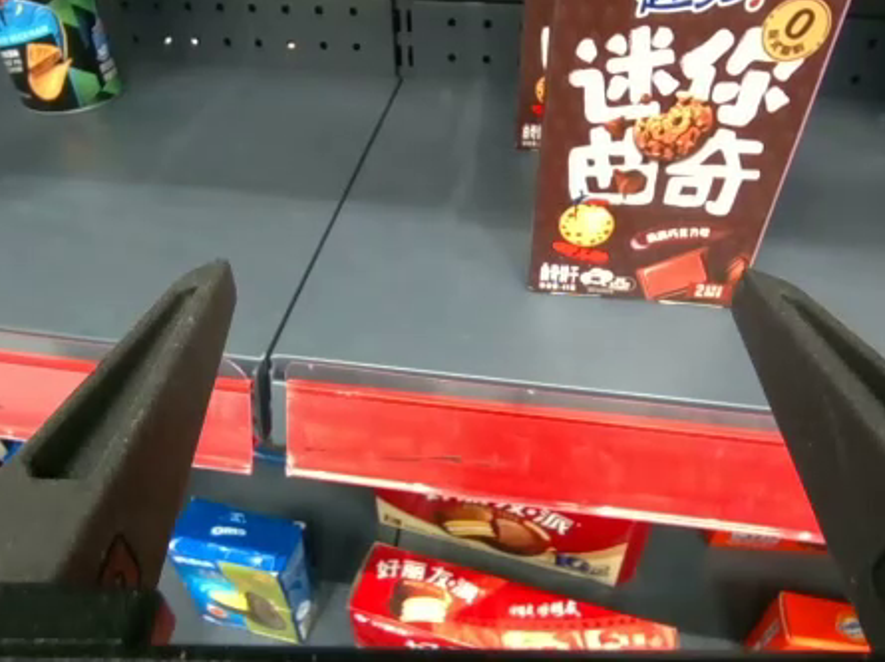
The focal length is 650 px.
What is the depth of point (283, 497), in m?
0.67
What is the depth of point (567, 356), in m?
0.26
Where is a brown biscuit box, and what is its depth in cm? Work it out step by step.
Position in the image: (695, 26)
Endpoints: (548, 105), (802, 128)
Span in pixels = √((802 - 548)² + (128 - 105)²) = 255 px
True span ≈ 8.8 cm
Distance from the camera = focal length · true span / span in pixels = 650 · 8.8 / 255 = 22.4 cm
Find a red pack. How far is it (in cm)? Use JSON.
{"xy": [426, 603], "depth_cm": 48.9}
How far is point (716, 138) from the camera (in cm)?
23.1
